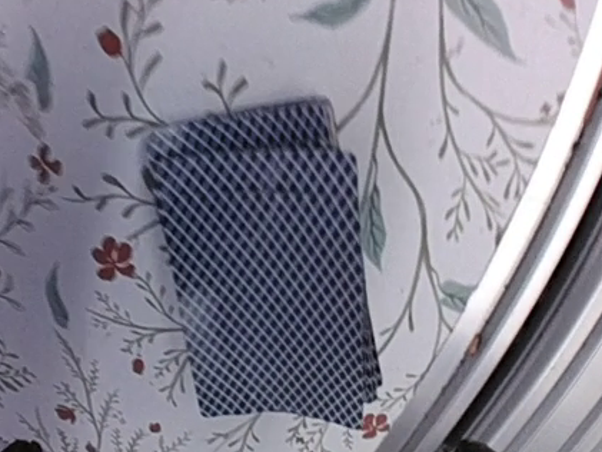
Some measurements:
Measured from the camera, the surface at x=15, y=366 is 0.206 meters away.
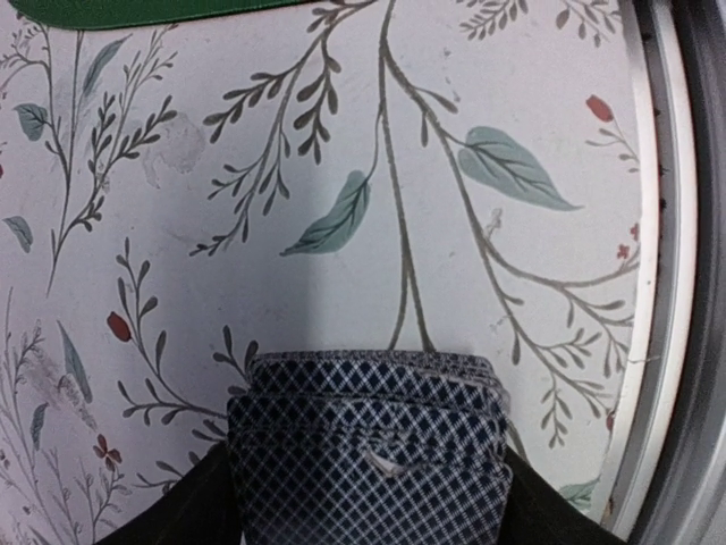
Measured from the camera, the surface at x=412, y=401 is 0.074 meters away.
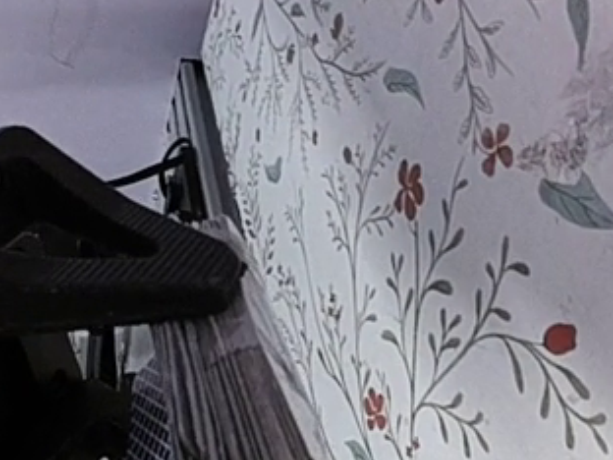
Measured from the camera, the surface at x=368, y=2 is 0.249 meters away.
